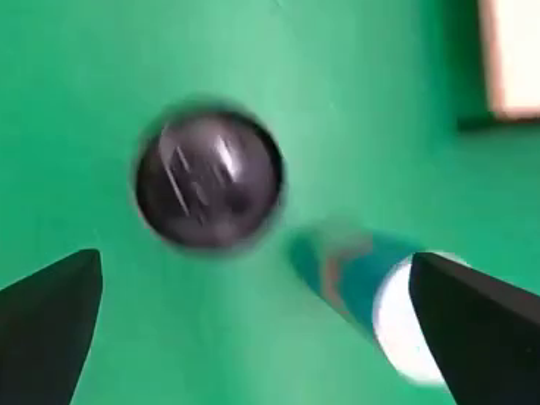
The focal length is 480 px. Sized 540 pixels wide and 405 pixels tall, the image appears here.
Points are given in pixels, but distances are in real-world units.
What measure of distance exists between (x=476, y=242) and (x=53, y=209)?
0.981 feet

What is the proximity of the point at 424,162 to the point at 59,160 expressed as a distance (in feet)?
0.829

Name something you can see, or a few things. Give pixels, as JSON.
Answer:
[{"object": "tall pale can", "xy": [209, 175]}]

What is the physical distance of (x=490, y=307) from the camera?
0.085 metres

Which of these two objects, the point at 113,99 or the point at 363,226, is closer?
the point at 113,99

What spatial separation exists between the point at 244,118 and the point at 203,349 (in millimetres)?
161

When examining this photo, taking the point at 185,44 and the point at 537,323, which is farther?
the point at 185,44

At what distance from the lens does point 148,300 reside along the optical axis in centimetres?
31.6

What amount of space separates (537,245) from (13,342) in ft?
1.277

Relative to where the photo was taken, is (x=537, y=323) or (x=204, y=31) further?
(x=204, y=31)

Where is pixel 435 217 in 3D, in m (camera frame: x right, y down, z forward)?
(0.117, 0.011, 0.357)

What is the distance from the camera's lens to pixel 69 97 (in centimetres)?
29.6

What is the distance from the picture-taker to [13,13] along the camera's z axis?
0.934 feet

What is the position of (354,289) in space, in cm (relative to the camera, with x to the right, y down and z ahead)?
(4.0, 4.2, 23.6)

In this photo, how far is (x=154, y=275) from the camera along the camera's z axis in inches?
12.44

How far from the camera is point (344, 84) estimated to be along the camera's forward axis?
336mm

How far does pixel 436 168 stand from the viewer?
1.165 ft

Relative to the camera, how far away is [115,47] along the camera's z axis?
11.82 inches
